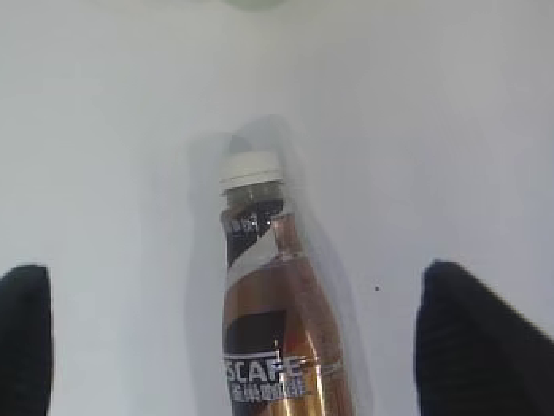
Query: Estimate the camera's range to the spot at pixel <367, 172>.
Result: 0.436 meters
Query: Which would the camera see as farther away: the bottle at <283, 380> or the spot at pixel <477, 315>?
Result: The bottle at <283, 380>
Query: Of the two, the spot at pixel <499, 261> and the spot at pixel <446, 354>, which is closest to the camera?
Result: The spot at pixel <446, 354>
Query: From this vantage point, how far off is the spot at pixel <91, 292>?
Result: 0.419 meters
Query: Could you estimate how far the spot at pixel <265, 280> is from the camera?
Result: 0.382 meters
